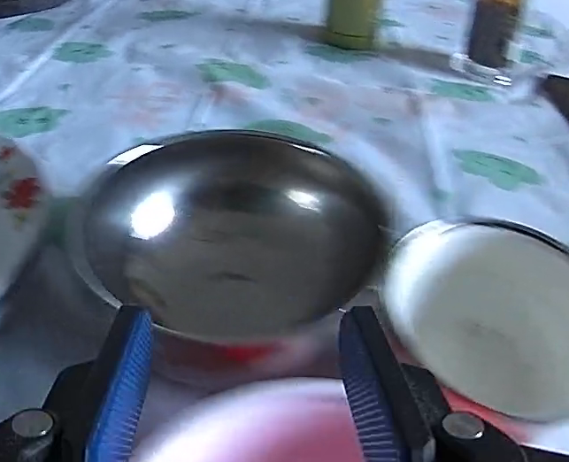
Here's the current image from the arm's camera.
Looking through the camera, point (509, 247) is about 0.236 meters away.
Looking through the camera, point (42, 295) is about 0.242 meters away.
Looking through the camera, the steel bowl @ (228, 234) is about 0.244 meters away.
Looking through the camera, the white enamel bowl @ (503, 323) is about 0.248 meters away.
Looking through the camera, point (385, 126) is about 0.395 meters away.
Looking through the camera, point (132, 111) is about 0.384 meters away.
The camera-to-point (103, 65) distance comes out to 0.448 meters.
